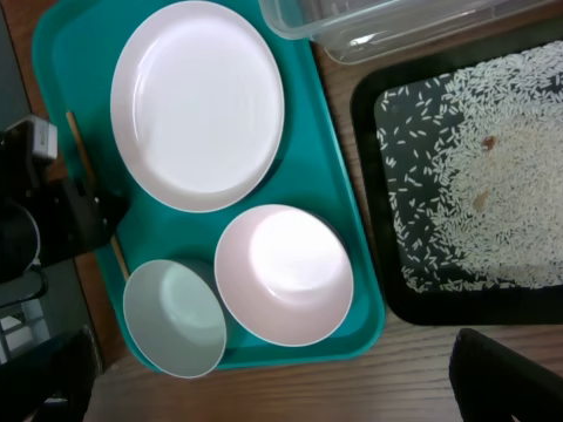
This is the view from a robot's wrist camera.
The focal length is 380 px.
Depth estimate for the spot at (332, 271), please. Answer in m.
About 0.334 m from the camera.
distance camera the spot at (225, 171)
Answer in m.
Maybe 0.357 m.
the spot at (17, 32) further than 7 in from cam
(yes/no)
Yes.
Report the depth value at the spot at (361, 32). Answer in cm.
The spot at (361, 32) sits about 25.9 cm away.
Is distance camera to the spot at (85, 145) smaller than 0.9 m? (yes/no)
Yes.
